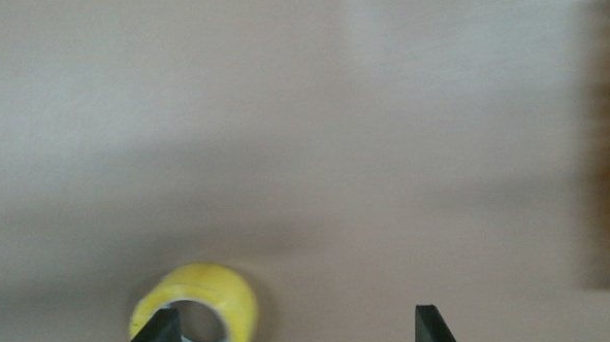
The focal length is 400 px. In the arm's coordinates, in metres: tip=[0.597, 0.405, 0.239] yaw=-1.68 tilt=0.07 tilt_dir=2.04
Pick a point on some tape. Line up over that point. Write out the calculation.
Tape: pixel (211, 284)
Where the gripper would land: (326, 192)
Offset right in the picture ≈ -0.106 m
Offset up in the picture ≈ -0.077 m
Picture right, in the arm's axes = (cos(yaw), sin(yaw)) = (cos(-1.68), sin(-1.68)) = (-0.109, -0.994)
Picture up, in the arm's axes = (-sin(yaw), cos(yaw)) = (0.994, -0.109)
Move = offset right × picture right + offset up × picture up = -0.106 × (-0.109, -0.994) + (-0.077) × (0.994, -0.109) = (-0.065, 0.114) m
Goal = tip + move = (0.597, 0.405) + (-0.065, 0.114) = (0.532, 0.519) m
Length of the move = √((-0.065)² + 0.114²) = 0.131 m
Lined up before the move (within 0.02 m)? 0.131 ≥ 0.02, so no
